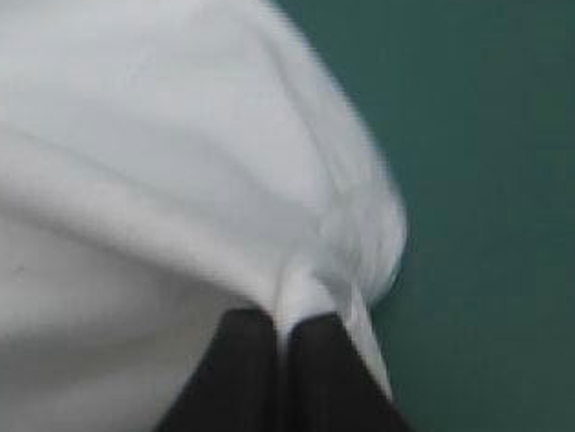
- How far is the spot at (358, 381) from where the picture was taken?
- 0.100m
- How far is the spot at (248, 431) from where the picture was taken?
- 0.089m
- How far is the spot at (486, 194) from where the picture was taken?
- 0.395m
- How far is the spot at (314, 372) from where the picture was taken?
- 0.101m
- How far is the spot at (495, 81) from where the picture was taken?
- 0.403m
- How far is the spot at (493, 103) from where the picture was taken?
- 0.402m
